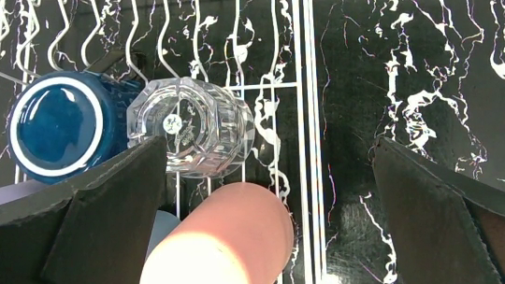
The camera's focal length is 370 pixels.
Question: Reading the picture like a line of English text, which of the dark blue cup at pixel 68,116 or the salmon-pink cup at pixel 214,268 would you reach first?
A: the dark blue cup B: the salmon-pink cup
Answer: A

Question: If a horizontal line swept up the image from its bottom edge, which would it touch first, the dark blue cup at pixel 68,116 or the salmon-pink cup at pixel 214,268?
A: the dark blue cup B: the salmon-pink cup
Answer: B

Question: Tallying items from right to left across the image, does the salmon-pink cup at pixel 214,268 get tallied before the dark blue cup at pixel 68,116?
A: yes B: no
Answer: A

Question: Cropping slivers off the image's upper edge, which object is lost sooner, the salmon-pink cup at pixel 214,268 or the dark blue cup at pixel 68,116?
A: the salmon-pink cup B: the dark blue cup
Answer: B

